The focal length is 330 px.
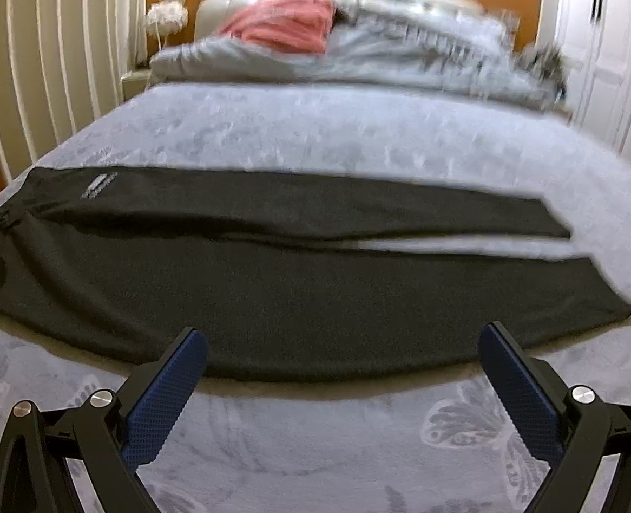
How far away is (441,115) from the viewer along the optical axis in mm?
801

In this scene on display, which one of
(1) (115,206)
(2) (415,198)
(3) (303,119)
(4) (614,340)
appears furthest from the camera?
(3) (303,119)

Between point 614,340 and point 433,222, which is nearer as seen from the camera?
point 614,340

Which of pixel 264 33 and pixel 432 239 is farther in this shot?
pixel 264 33

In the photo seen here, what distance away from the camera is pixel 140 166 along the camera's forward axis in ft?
1.684

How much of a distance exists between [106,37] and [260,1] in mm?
930

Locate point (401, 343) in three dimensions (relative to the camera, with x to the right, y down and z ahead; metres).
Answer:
(0.069, 0.072, 0.260)

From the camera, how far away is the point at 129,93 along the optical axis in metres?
1.648

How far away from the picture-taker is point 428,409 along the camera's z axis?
21.6 centimetres

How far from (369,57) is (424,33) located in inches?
12.44

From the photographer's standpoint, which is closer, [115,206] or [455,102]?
[115,206]

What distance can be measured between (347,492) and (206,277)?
224 millimetres

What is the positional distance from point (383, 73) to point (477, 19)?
89.5 cm

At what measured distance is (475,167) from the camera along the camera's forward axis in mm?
538

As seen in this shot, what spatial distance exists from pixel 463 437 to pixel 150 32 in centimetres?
234.1

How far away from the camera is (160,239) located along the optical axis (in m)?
0.348

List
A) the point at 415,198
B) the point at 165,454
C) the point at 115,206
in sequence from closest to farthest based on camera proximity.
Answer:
the point at 165,454
the point at 115,206
the point at 415,198

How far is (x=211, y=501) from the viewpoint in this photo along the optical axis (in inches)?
6.39

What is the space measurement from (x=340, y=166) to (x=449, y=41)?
116.7cm

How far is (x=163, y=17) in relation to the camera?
1.494 metres

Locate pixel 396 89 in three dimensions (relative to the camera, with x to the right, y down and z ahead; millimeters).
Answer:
(278, -580, 1032)

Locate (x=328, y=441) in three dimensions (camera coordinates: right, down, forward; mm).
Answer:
(6, 126, 201)

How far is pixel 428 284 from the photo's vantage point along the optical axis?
1.022 ft
